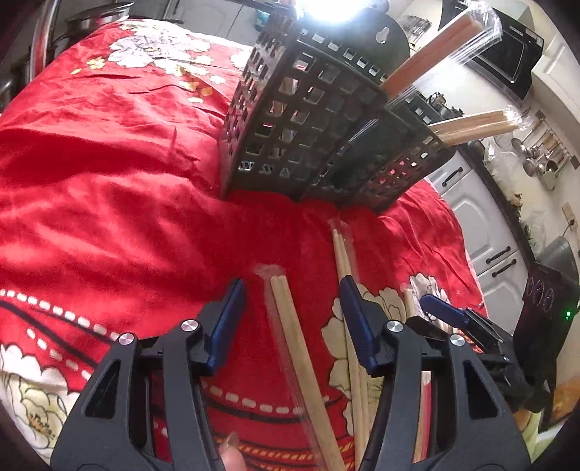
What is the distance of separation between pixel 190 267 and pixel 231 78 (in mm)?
260

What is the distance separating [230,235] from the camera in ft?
0.411

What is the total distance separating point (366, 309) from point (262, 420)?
7.4 cm

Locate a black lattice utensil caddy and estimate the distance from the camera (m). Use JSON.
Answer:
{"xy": [308, 120], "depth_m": 0.112}

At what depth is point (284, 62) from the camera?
0.077 metres

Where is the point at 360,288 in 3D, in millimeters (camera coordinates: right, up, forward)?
(51, -42, 153)

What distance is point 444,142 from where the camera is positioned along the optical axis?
14.9cm

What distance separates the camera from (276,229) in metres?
0.144

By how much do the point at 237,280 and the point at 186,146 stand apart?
4.02 inches

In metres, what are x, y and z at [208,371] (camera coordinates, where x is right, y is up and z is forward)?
(-0.027, -0.047, 0.060)

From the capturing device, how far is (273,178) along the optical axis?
5.84 inches

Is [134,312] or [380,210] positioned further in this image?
[380,210]

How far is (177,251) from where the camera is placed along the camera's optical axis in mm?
105

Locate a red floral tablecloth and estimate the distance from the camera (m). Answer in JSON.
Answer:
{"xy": [108, 180], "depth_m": 0.097}

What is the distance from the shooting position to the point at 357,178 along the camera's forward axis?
6.83 inches

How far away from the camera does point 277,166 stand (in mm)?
140

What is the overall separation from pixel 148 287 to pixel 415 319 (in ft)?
0.564

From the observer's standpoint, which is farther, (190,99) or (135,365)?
(190,99)

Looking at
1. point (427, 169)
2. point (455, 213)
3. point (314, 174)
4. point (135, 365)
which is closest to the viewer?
point (135, 365)
